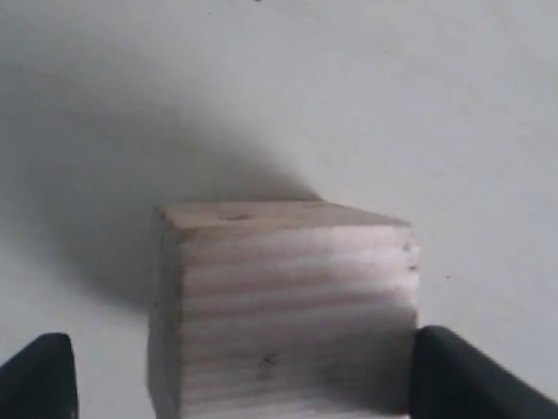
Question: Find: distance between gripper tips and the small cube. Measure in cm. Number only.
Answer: 2

